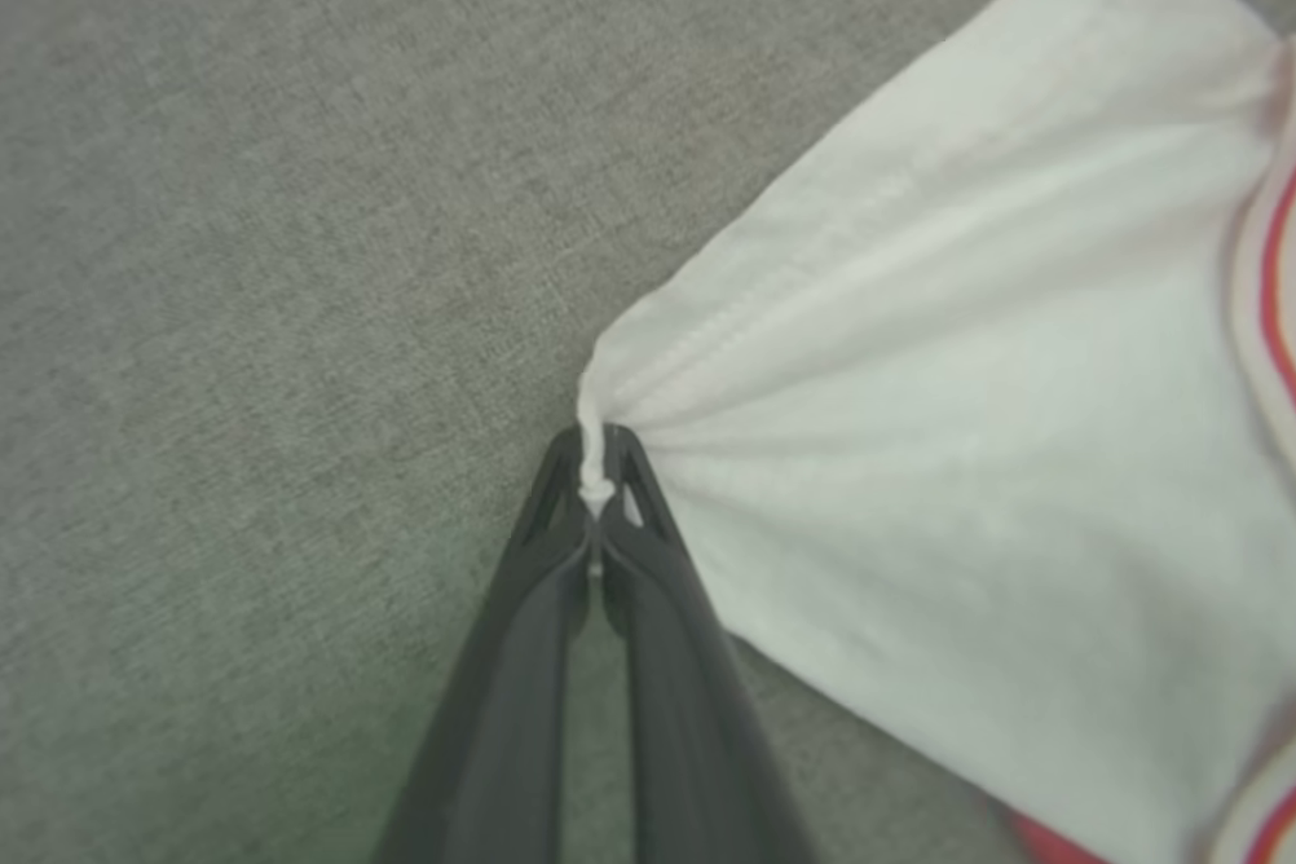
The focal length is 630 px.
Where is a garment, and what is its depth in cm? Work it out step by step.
Location: (1001, 387)
Opposite edges: (990, 7), (990, 792)
Span in the image = 792 - 7 = 785 px
True span ≈ 12.9 cm
Distance from the camera = focal length · true span / span in the image = 630 · 12.9 / 785 = 10.4 cm
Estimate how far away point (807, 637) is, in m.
0.096
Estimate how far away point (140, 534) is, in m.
0.093
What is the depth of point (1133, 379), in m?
0.098
